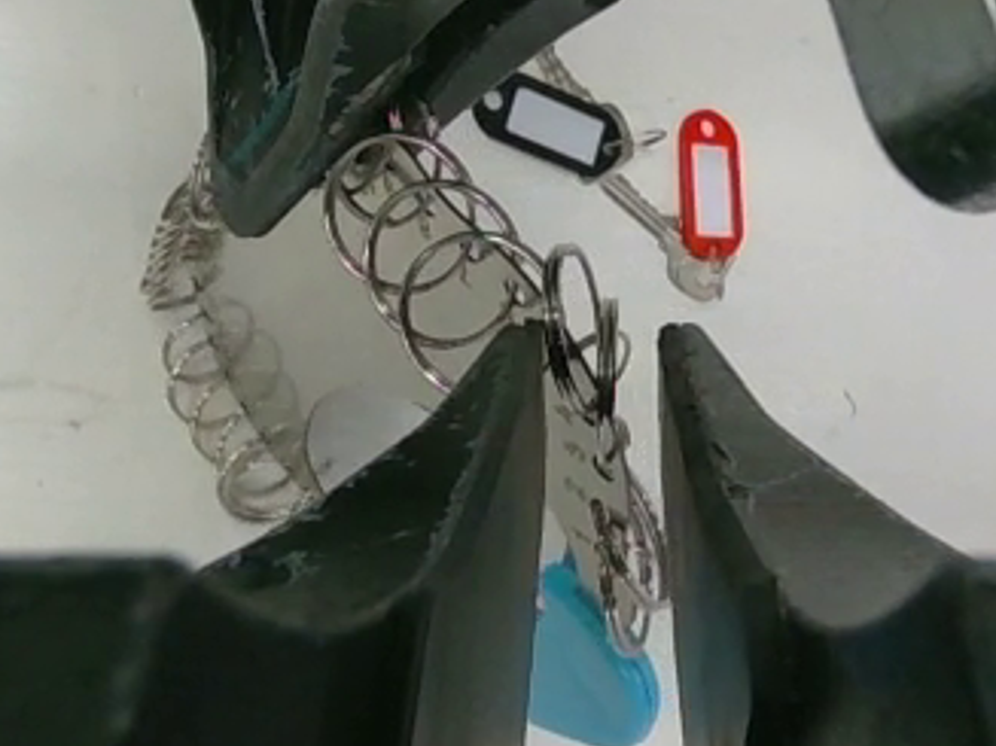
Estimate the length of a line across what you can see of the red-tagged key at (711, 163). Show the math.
Actual size ≈ 4.7 cm
Opposite edges: (711, 111), (711, 257)
Size in pixels = 257 − 111 = 146 px
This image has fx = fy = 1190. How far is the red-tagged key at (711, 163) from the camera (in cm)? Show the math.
Distance from the camera = focal length × actual size / size in pixels = 1190 × 4.7 / 146 = 38.3 cm
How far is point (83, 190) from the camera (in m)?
0.28
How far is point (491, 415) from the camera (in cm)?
10.9
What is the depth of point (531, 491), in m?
0.11
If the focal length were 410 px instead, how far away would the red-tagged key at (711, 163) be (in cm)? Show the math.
Distance from the camera = focal length × actual size / size in pixels = 410 × 4.7 / 146 = 13.2 cm
